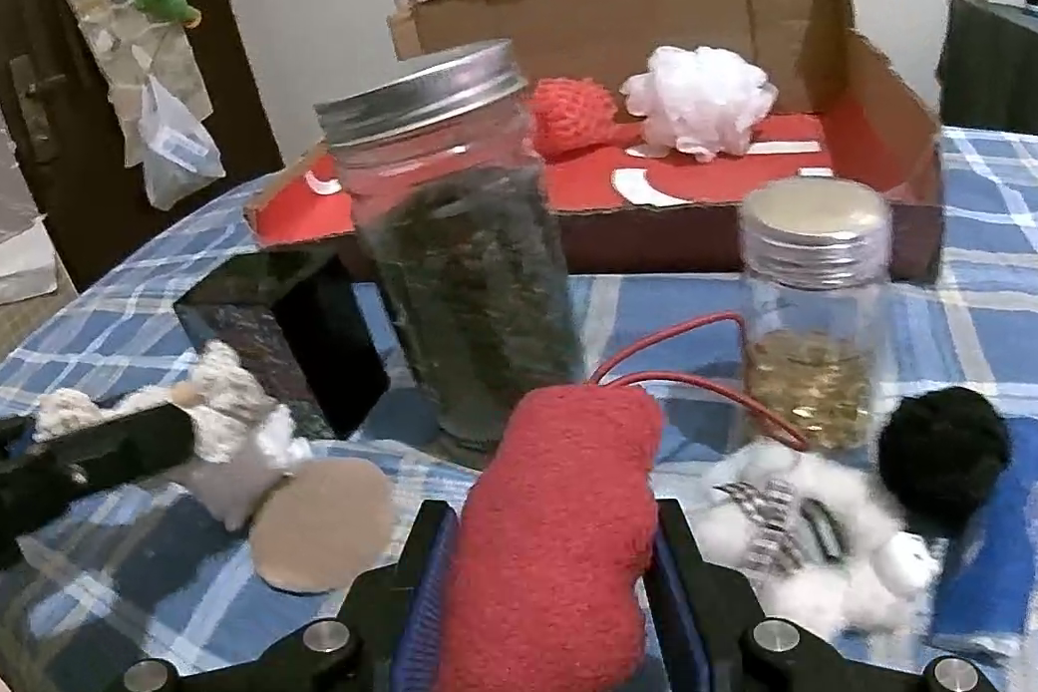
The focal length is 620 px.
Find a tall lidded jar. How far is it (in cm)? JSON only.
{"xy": [472, 264], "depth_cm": 15.9}
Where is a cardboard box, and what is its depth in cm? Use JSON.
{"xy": [890, 125], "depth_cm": 27.1}
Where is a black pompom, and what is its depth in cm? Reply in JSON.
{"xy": [945, 459], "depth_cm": 12.5}
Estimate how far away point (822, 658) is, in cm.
6.9
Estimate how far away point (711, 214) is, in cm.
23.6
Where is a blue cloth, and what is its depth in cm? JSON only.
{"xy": [995, 553], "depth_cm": 11.7}
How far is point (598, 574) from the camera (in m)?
0.10
